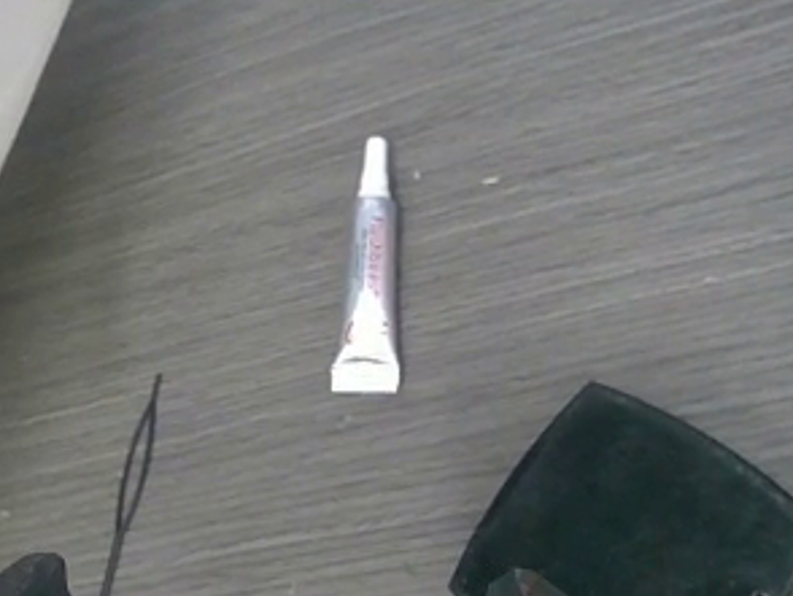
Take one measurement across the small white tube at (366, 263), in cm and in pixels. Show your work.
Real size ≈ 6.7 cm
Endpoints: (366, 152), (366, 392)
Size in the image = 392 − 152 = 240 px
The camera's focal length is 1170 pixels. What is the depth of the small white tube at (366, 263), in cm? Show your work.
Depth = focal length × real size / size in the image = 1170 × 6.7 / 240 = 32.7 cm
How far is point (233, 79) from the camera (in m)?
0.36
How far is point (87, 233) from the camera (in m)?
0.37
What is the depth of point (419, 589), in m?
0.31
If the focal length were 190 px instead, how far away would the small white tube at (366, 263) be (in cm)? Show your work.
Depth = focal length × real size / size in the image = 190 × 6.7 / 240 = 5.3 cm
